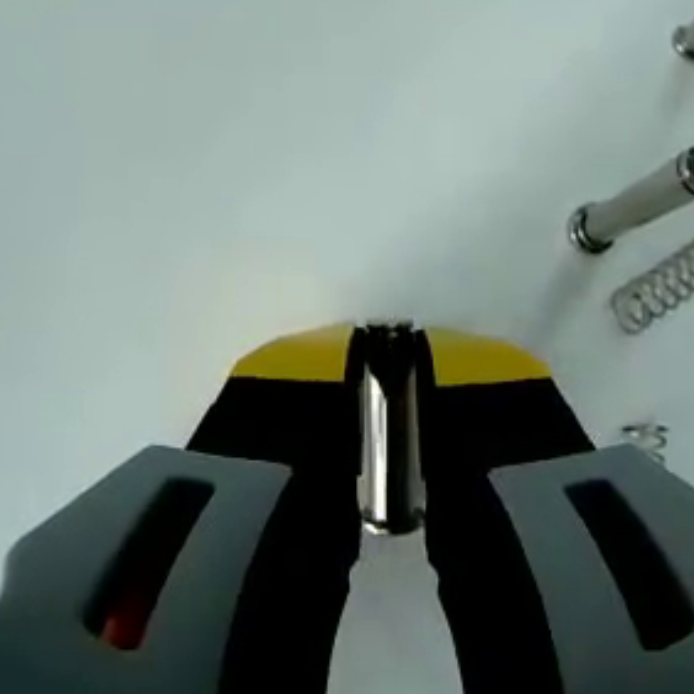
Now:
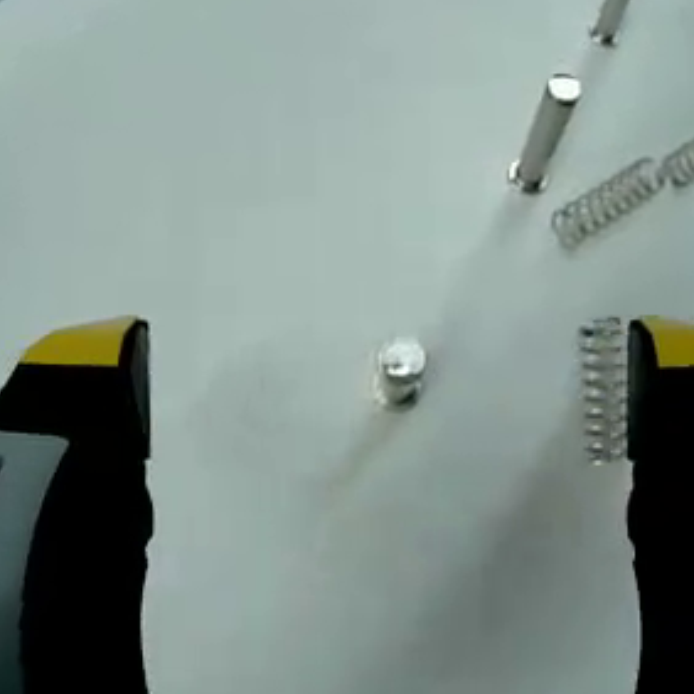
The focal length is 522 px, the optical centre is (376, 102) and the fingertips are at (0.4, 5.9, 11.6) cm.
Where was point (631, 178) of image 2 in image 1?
out of view
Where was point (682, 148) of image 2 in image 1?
out of view
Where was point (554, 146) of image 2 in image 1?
[649, 218]
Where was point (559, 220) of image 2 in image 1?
[622, 299]
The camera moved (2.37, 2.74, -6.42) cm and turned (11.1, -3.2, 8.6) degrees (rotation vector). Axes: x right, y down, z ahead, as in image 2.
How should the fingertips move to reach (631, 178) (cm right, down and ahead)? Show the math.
In image 1: out of view, so can't triangulate
Depth ≈ 19.5 cm
Right of the camera ≈ 10.5 cm
Down from the camera ≈ 3.1 cm
From the fingertips = (right, down, depth) - fingertips = (10.5, 3.1, 19.5) - (0.4, 5.9, 11.6) = (10.1, -2.8, 7.9) cm
Between the fingers? no
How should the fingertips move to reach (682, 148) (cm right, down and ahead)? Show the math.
In image 1: out of view, so can't triangulate
Depth ≈ 20.1 cm
Right of the camera ≈ 13.5 cm
Down from the camera ≈ 2.0 cm
From the fingertips = (right, down, depth) - fingertips = (13.5, 2.0, 20.1) - (0.4, 5.9, 11.6) = (13.1, -3.9, 8.5) cm
Between the fingers? no
